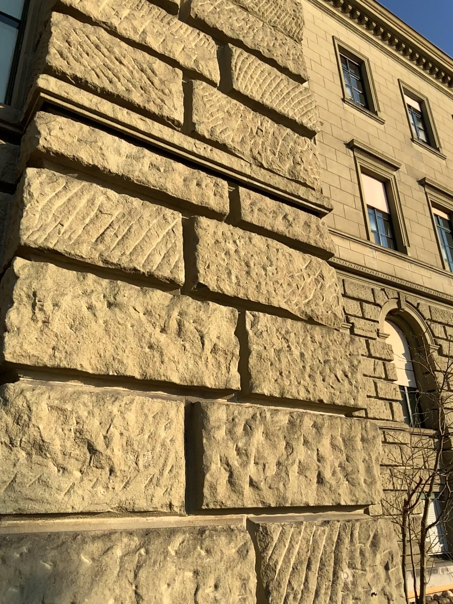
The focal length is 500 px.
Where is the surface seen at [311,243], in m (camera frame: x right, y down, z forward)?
(0.55, -0.34, 3.20)

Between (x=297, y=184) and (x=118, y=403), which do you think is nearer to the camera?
(x=118, y=403)

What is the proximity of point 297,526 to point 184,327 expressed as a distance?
40.7 inches

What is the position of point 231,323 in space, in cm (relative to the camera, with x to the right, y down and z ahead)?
(3, 14, 253)

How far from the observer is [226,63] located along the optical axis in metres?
3.38

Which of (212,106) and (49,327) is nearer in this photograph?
(49,327)

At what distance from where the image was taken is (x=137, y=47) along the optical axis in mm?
2910

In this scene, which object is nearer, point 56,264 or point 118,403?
point 118,403

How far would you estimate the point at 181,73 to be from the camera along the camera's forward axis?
305cm

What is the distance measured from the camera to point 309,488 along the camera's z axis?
2377 mm

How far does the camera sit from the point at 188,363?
2293 millimetres

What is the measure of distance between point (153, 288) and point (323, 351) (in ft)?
3.44

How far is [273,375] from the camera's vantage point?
8.28 ft

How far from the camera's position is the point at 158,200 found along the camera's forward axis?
261 centimetres

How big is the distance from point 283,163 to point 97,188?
143 cm

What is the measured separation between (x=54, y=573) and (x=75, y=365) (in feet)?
2.35

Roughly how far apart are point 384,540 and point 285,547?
0.63 m

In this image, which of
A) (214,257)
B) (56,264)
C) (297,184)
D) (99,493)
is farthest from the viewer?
(297,184)

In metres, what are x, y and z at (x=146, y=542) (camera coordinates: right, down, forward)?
(-0.29, 0.90, 1.84)

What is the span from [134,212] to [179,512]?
139cm

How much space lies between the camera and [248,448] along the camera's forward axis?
2.26 m

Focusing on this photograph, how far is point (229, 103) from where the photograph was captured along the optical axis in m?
3.26

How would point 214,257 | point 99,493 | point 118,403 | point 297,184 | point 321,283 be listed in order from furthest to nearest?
point 297,184
point 321,283
point 214,257
point 118,403
point 99,493
